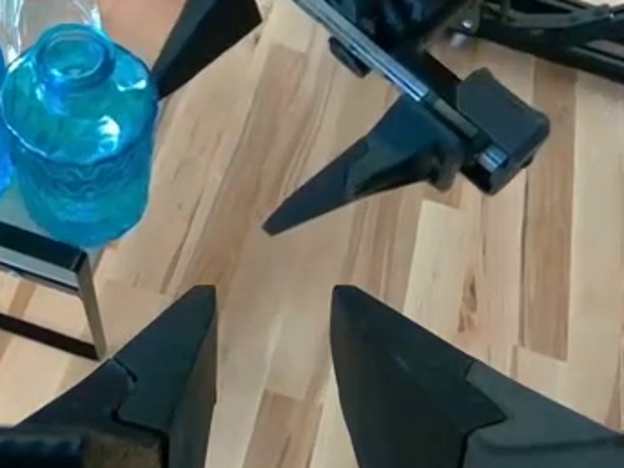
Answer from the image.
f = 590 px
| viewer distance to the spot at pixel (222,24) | 261 millimeters |
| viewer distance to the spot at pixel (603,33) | 586 millimeters |
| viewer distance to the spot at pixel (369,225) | 493 millimeters |
